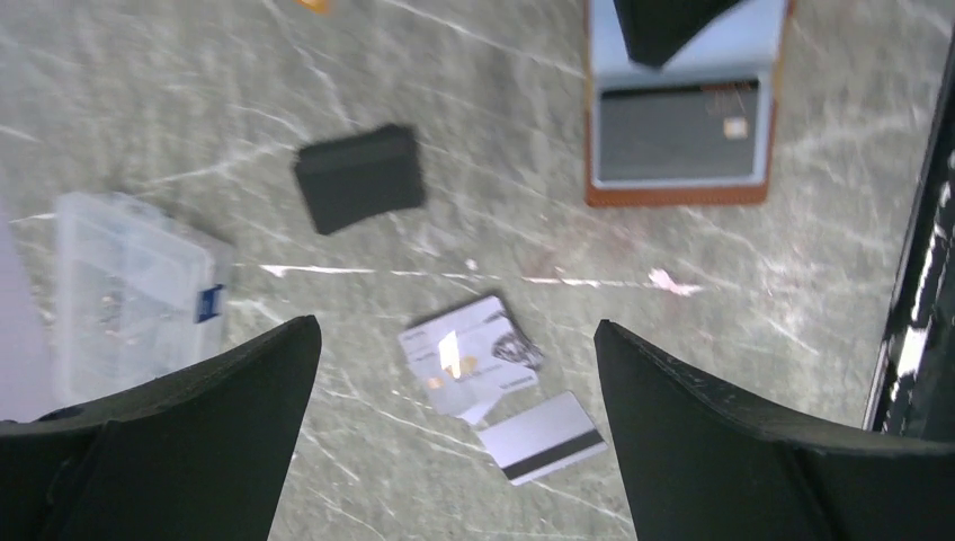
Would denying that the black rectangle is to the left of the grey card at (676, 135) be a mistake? Yes
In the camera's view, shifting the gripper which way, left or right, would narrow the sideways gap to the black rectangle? Left
